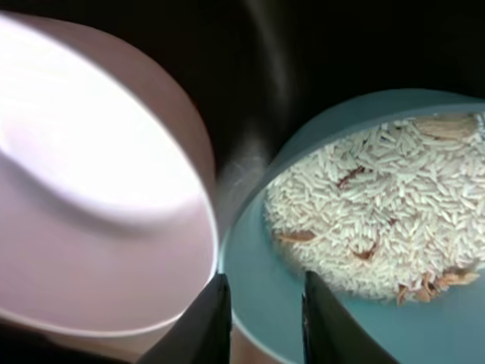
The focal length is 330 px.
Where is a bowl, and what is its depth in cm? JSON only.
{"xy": [79, 237], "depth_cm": 15.7}
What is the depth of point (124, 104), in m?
0.130
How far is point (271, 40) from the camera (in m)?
0.108
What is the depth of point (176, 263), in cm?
14.5
